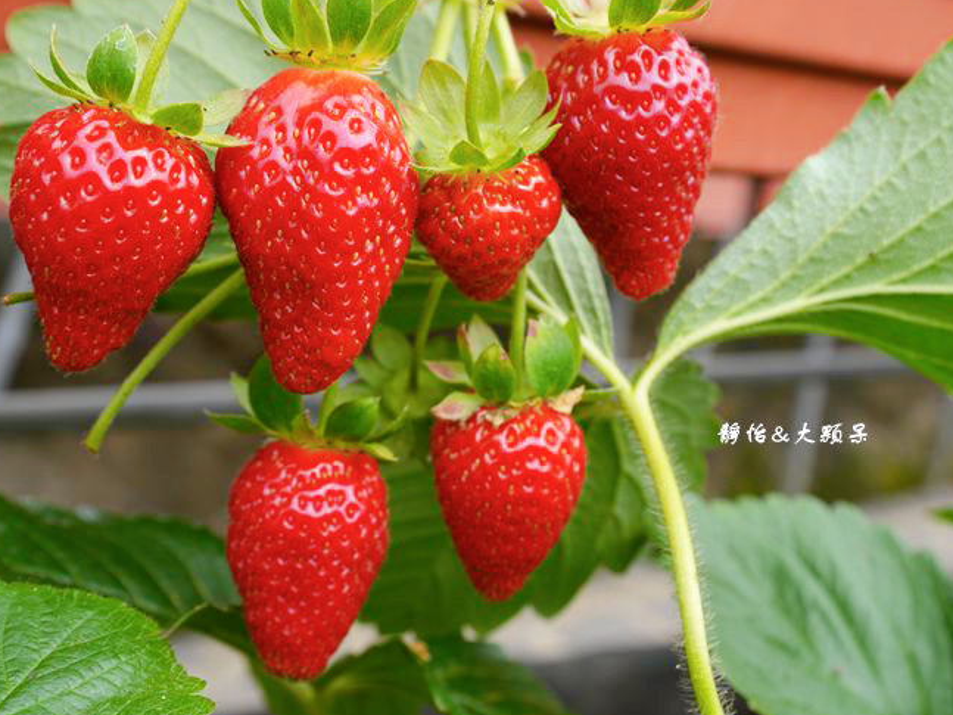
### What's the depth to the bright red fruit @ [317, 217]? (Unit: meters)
Somewhere near 0.239 meters.

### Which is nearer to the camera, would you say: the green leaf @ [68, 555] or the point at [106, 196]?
The point at [106, 196].

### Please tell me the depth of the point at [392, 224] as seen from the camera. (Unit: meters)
Approximately 0.246 meters.

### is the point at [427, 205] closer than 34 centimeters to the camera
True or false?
True.

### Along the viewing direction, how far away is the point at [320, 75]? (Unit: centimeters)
Somewhere near 24.4 centimeters.

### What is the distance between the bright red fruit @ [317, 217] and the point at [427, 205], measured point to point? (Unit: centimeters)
roughly 2.3 centimeters

